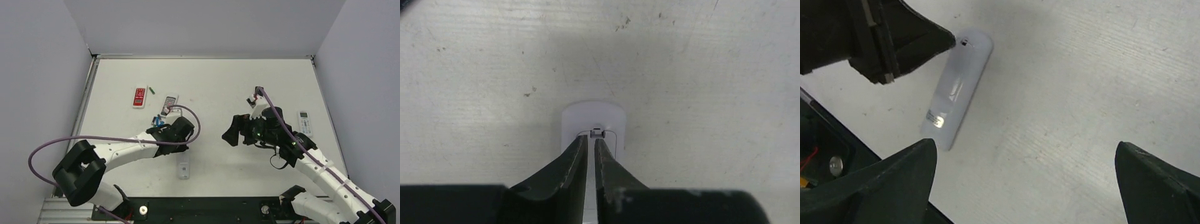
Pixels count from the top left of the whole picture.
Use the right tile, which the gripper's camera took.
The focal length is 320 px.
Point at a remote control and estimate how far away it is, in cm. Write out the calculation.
Pixel: (958, 88)
Edge pixels: (938, 81), (973, 95)
Size in pixels = sqrt((973 - 938)**2 + (95 - 81)**2) = 38 px
Physical size ~ 4.3 cm
Depth = focal length * physical size / size in pixels = 320 * 4.3 / 38 = 36.2 cm
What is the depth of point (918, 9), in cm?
40.9
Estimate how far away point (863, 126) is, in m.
0.447
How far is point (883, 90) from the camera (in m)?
0.431
